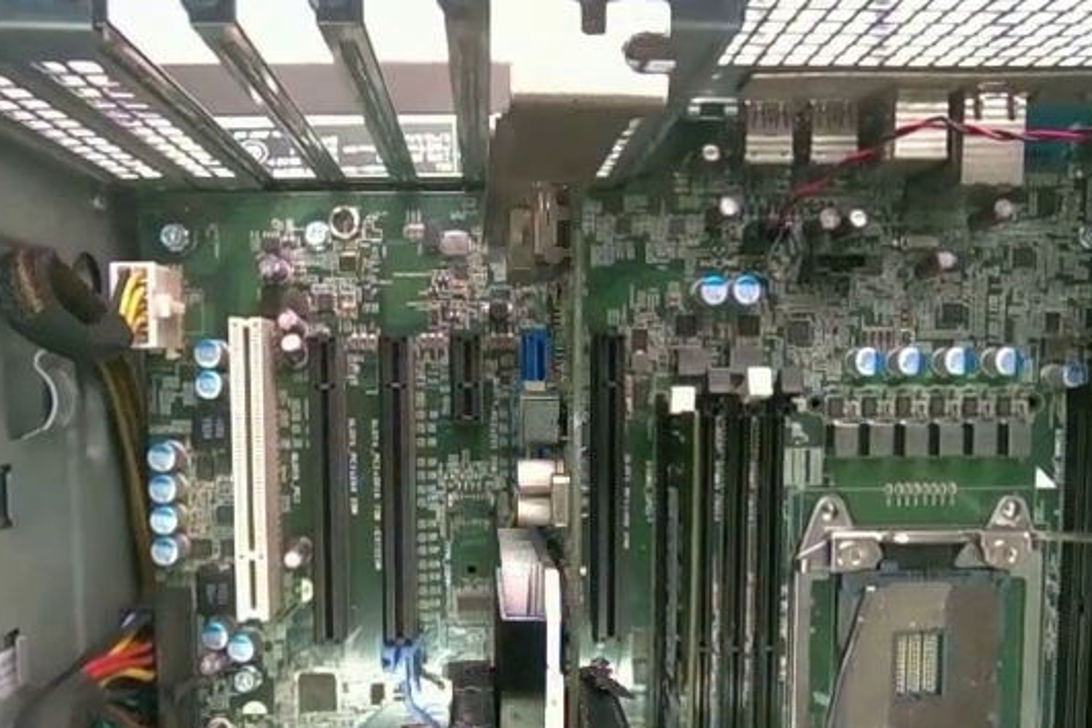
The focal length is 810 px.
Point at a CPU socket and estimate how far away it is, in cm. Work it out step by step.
Pixel: (912, 657)
Endpoints: (793, 637), (1041, 644)
Size in pixels = √((1041 - 793)² + (644 - 637)²) = 248 px
True size ≈ 7.7 cm
Distance from the camera = focal length × true size / size in pixels = 810 × 7.7 / 248 = 25.1 cm
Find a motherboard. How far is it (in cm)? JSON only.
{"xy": [356, 284], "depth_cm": 23.8}
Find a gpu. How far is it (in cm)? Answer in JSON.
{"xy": [531, 657], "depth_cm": 12.9}
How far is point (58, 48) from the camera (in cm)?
13.4
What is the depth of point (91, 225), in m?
0.221
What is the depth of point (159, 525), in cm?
23.2
